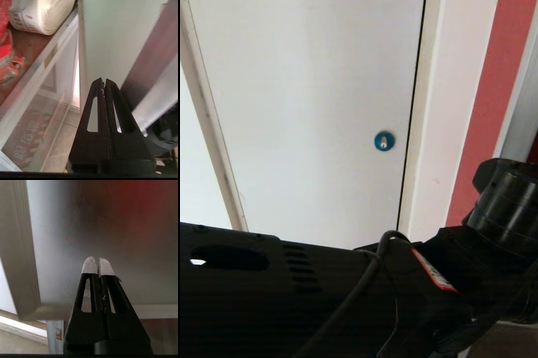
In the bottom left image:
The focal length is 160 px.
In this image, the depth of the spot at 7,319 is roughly one thousand sixty-nine millimetres.
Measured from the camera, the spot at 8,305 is one thousand eleven millimetres away.
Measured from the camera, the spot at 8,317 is one thousand fifty-seven millimetres away.
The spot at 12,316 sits one thousand fifty-six millimetres from the camera.
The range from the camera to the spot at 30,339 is one thousand one hundred thirty-two millimetres.
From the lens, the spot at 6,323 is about one thousand one hundred six millimetres away.
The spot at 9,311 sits one thousand fifty-five millimetres from the camera.
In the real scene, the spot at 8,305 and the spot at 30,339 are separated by three hundred sixteen millimetres, point to point.
